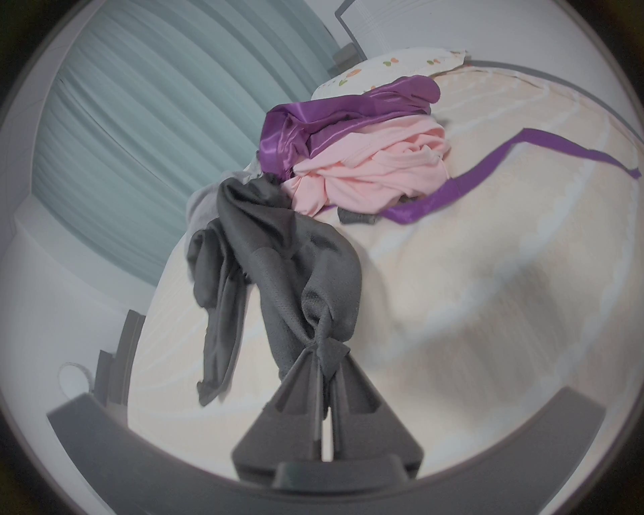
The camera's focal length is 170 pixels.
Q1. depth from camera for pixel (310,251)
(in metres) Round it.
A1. 0.16 m

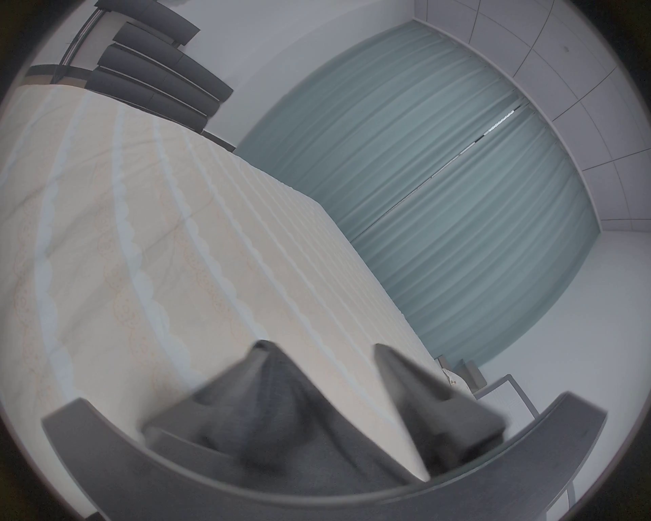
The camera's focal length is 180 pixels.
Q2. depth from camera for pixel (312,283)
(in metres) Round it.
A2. 0.33 m

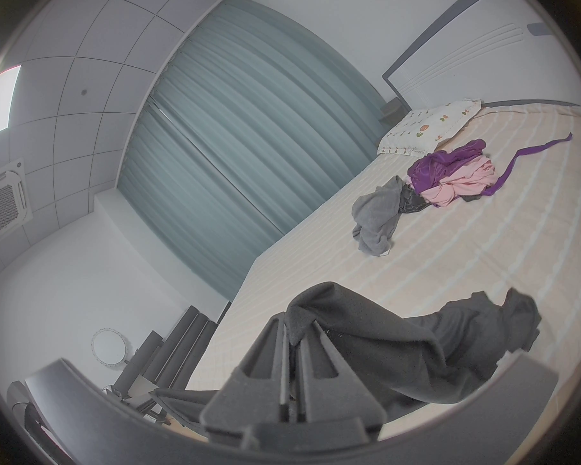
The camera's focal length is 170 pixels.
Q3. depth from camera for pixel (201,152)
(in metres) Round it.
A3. 1.59 m

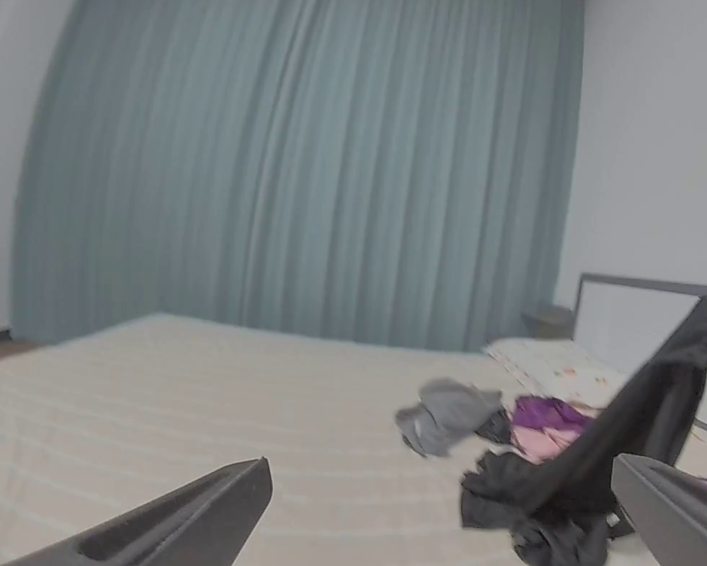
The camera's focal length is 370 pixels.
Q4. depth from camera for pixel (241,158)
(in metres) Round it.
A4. 1.92 m

